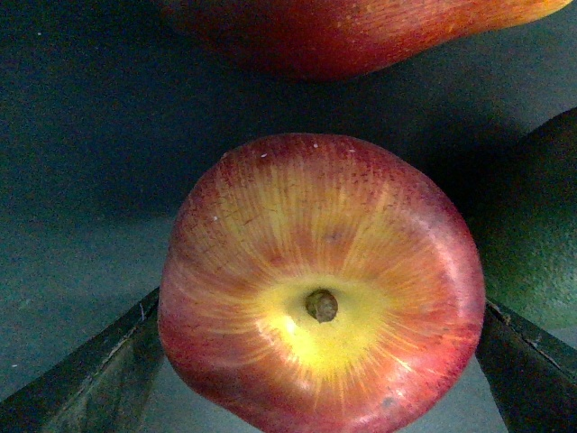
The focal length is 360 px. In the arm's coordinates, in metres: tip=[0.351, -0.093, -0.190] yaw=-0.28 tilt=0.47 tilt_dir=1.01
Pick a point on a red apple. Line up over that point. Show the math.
Red apple: pixel (320, 288)
Going straight down, the gripper lands at: (317, 301)
Offset right in the image ~ -0.006 m
Offset up in the image ~ 0.012 m
Image right, in the arm's axes = (cos(yaw), sin(yaw)) = (cos(-0.28), sin(-0.28)) = (0.961, -0.276)
Image up, in the arm's axes = (-sin(yaw), cos(yaw)) = (0.276, 0.961)
Move = offset right * image right + offset up * image up = -0.006 * (0.961, -0.276) + 0.012 * (0.276, 0.961) = (-0.002, 0.013) m
Target = tip + move = (0.351, -0.093) + (-0.002, 0.013) = (0.349, -0.080) m
Distance to move = sqrt((-0.002)**2 + 0.013**2) = 0.013 m
Lined up before the move (within 0.02 m)? 0.013 < 0.02, so yes
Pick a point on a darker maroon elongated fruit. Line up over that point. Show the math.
Darker maroon elongated fruit: pixel (342, 31)
Going straight down, the gripper lands at: (317, 301)
Offset right in the image ~ -0.003 m
Offset up in the image ~ 0.062 m
Image right, in the arm's axes = (cos(yaw), sin(yaw)) = (cos(-0.28), sin(-0.28)) = (0.961, -0.276)
Image up, in the arm's axes = (-sin(yaw), cos(yaw)) = (0.276, 0.961)
Move = offset right * image right + offset up * image up = -0.003 * (0.961, -0.276) + 0.062 * (0.276, 0.961) = (0.014, 0.060) m
Target = tip + move = (0.351, -0.093) + (0.014, 0.060) = (0.365, -0.033) m
Distance to move = sqrt(0.014**2 + 0.060**2) = 0.062 m
Lined up before the move (within 0.02 m)? 0.062 >= 0.02, so no
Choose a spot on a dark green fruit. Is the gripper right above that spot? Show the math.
Dark green fruit: pixel (542, 234)
Going straight down, the gripper lands at: (317, 301)
Offset right in the image ~ 0.047 m
Offset up in the image ~ 0.022 m
Image right, in the arm's axes = (cos(yaw), sin(yaw)) = (cos(-0.28), sin(-0.28)) = (0.961, -0.276)
Image up, in the arm's axes = (-sin(yaw), cos(yaw)) = (0.276, 0.961)
Move = offset right * image right + offset up * image up = 0.047 * (0.961, -0.276) + 0.022 * (0.276, 0.961) = (0.051, 0.008) m
Target = tip + move = (0.351, -0.093) + (0.051, 0.008) = (0.402, -0.085) m
Distance to move = sqrt(0.051**2 + 0.008**2) = 0.052 m
Lined up (within 0.02 m)? 0.052 >= 0.02, so no
